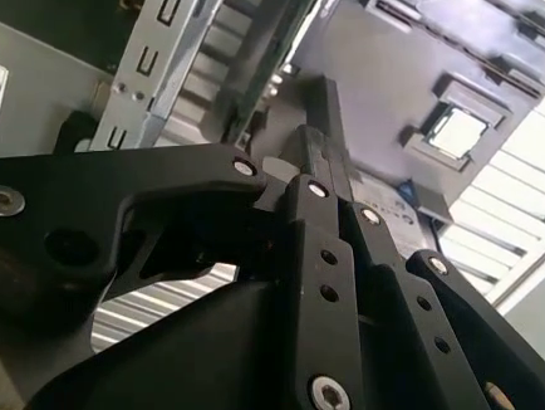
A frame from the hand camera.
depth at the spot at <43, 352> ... 7 cm
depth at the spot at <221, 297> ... 8 cm
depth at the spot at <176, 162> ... 10 cm
